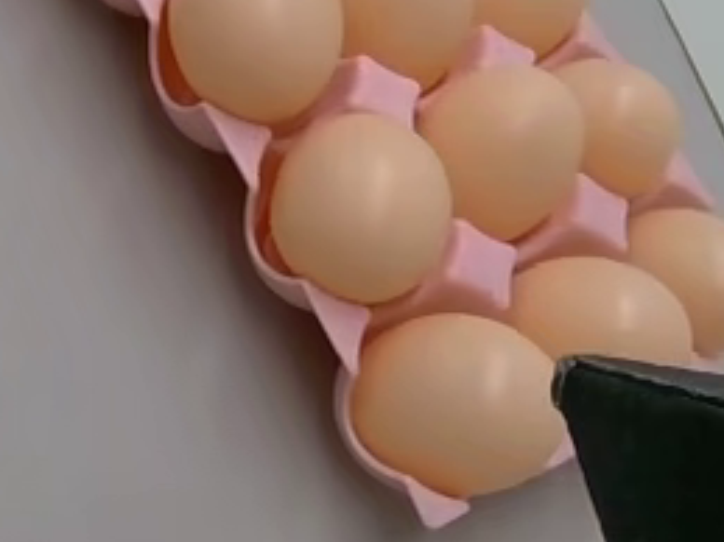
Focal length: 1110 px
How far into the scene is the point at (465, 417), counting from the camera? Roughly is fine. Roughly 22 cm from the viewpoint.
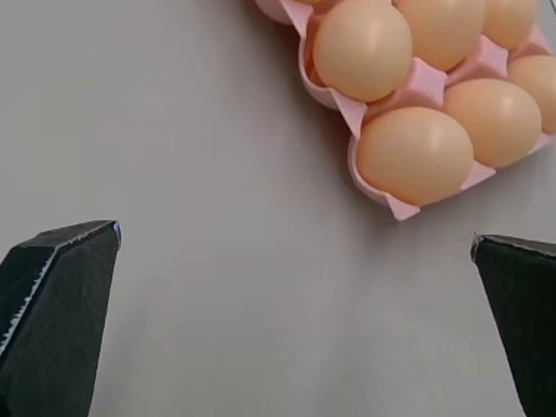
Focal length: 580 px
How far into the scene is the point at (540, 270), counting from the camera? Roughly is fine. Roughly 8 cm from the viewpoint.
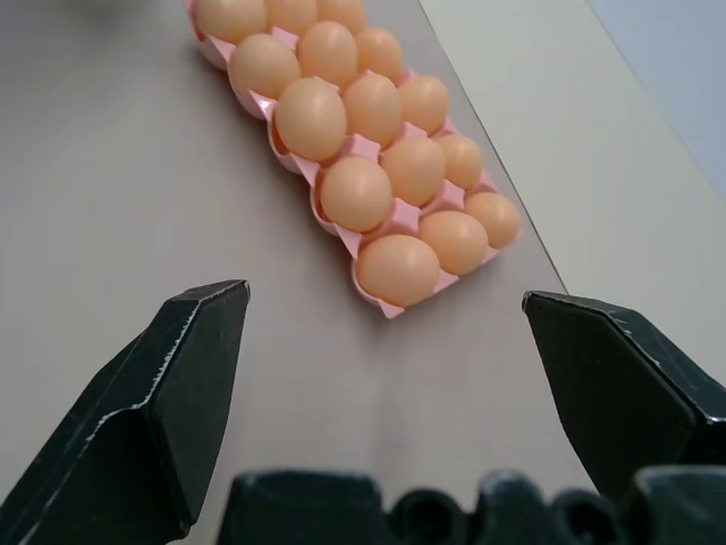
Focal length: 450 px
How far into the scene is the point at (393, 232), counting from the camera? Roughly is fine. Roughly 23 cm from the viewpoint.
